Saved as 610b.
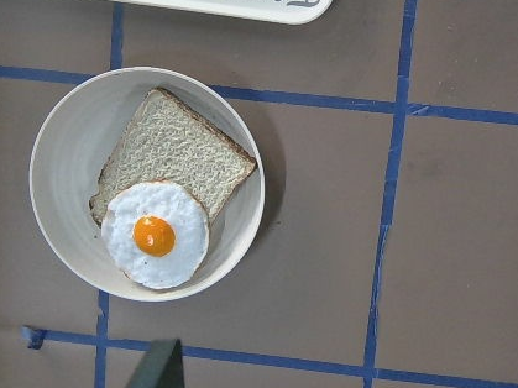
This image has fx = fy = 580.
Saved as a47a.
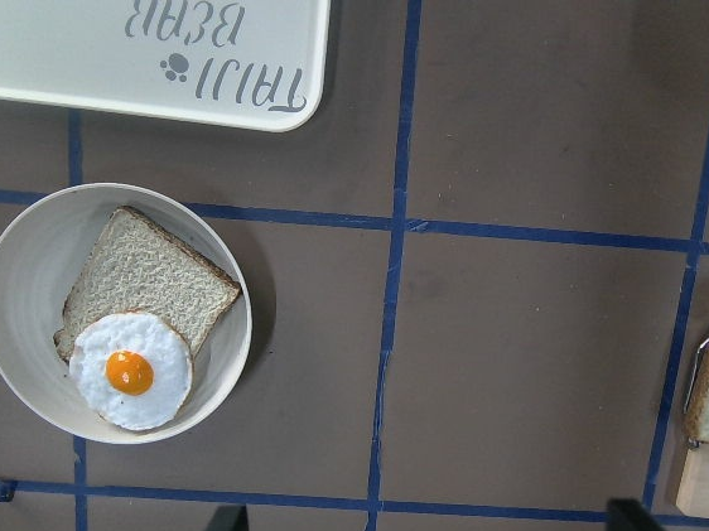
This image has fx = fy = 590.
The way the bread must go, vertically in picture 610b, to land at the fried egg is down.
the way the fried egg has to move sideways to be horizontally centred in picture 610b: right.
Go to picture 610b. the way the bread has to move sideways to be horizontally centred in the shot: right.
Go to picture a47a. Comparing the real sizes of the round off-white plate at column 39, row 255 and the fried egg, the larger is the round off-white plate.
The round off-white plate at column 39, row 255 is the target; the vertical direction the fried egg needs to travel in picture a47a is up.
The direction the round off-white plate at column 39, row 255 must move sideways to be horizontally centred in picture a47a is right.
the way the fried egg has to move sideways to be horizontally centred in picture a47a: right.
